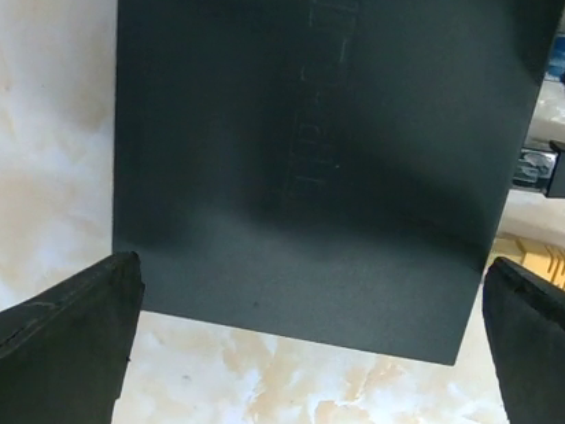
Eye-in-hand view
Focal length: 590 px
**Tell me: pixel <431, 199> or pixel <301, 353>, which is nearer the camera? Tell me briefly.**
Looks like pixel <431, 199>.

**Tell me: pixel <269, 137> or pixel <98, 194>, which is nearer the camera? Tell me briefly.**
Looks like pixel <269, 137>.

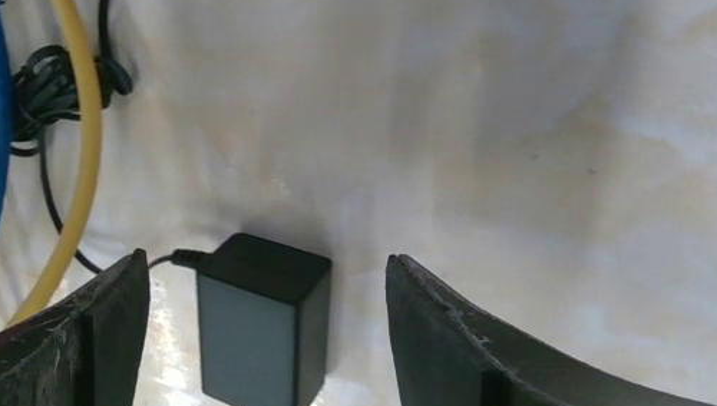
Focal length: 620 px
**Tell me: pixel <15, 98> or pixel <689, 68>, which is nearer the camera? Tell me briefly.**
Looks like pixel <689, 68>.

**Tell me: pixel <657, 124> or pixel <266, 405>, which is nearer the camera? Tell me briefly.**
Looks like pixel <657, 124>.

